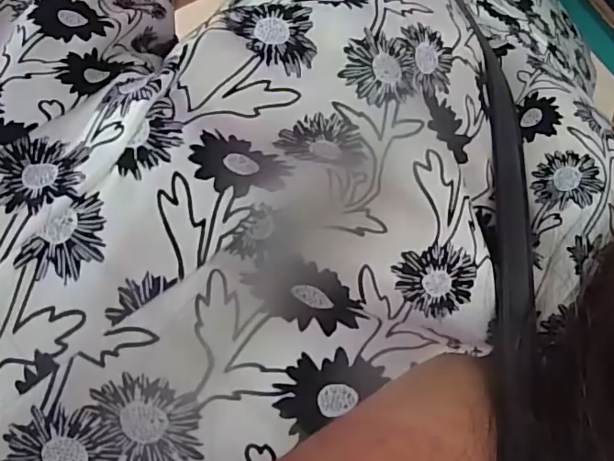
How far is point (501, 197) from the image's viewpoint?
0.598 feet

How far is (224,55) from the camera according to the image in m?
0.14

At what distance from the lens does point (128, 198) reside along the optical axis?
0.394 feet

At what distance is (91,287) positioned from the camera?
0.11 meters

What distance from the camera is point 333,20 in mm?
158

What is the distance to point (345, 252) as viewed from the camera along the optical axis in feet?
0.48
